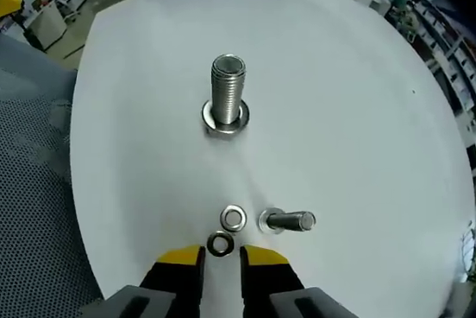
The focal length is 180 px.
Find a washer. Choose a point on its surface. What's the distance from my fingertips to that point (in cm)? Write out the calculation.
Where the fingertips would meet: at (229, 242), depth ≈ 12.8 cm
Washer: at (219, 235), depth ≈ 12.2 cm
Forward = object depth − fingertip depth = 12.2 − 12.8 = -0.6 cm
Right of the fingertips ≈ -0.8 cm
Down from the fingertips ≈ -0.8 cm
Total distance = √(forward² + right² + down²) = √((-0.6)² + (-0.8)² + (-0.8)²) = 1.3 cm
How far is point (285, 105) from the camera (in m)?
0.15
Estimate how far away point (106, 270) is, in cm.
11.5
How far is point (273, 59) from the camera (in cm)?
17.4
